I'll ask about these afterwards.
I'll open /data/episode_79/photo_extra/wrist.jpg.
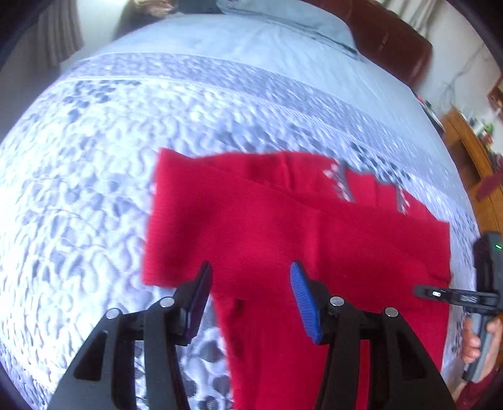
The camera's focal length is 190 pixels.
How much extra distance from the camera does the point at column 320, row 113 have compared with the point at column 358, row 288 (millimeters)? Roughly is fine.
172 mm
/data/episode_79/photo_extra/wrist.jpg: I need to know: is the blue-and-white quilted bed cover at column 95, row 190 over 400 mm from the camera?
No
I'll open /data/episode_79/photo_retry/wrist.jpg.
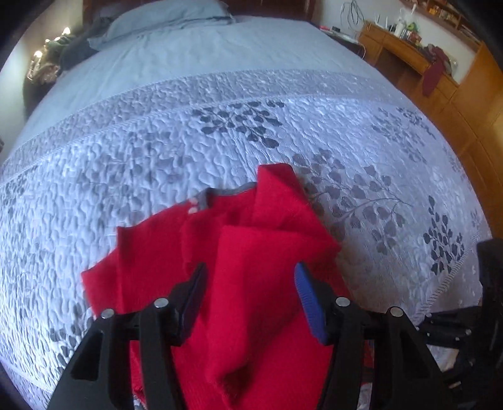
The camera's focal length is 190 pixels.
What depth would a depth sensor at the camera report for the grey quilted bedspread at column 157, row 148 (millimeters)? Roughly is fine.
288 mm
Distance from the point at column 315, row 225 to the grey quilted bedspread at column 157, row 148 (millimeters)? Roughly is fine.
277 mm
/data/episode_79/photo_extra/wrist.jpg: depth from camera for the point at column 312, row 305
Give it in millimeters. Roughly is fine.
77 mm
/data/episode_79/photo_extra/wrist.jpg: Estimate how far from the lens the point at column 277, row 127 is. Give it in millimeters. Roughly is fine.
282 mm
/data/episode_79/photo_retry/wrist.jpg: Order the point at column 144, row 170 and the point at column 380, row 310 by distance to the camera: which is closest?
The point at column 380, row 310
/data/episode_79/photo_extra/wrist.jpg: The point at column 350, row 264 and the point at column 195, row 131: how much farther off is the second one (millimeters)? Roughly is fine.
61 mm
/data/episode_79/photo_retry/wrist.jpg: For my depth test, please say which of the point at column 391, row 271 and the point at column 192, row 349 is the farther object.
The point at column 391, row 271
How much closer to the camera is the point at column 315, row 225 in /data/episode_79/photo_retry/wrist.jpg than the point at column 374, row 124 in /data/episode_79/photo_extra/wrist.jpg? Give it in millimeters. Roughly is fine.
210 mm
